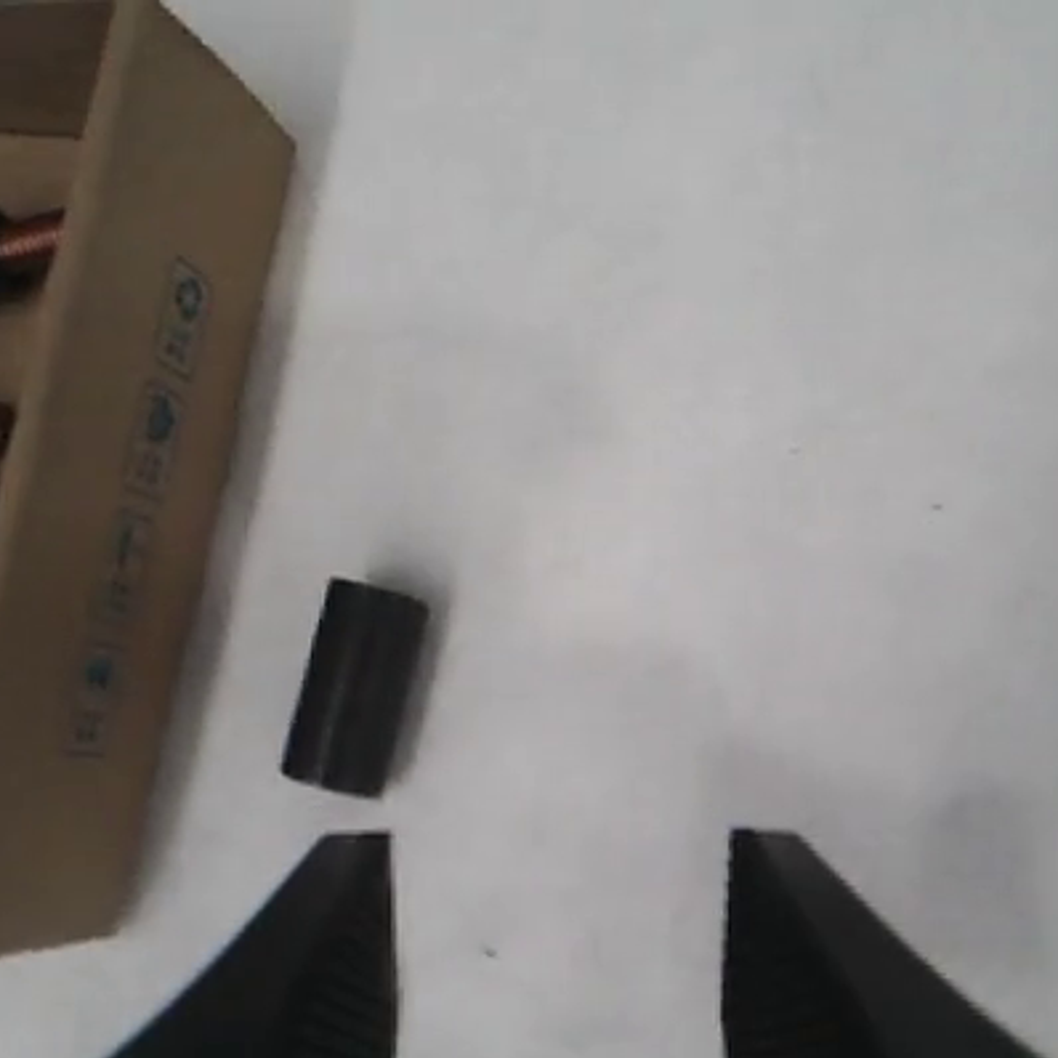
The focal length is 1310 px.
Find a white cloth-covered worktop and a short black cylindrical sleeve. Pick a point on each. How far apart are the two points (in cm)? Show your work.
White cloth-covered worktop: pixel (968, 400), depth ~ 20.6 cm
Short black cylindrical sleeve: pixel (352, 687), depth ~ 21.1 cm
Offset across the image ~ 10.7 cm
Depth offset = 21.1 - 20.6 = 0.5 cm
Distance = sqrt(offset across the image**2 + depth offset**2) = sqrt(10.7**2 + 0.5**2) = 10.7 cm
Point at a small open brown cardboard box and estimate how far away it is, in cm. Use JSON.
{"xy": [147, 532], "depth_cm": 22.1}
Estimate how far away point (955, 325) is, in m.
0.208
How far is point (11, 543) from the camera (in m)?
0.193
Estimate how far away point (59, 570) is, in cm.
20.3
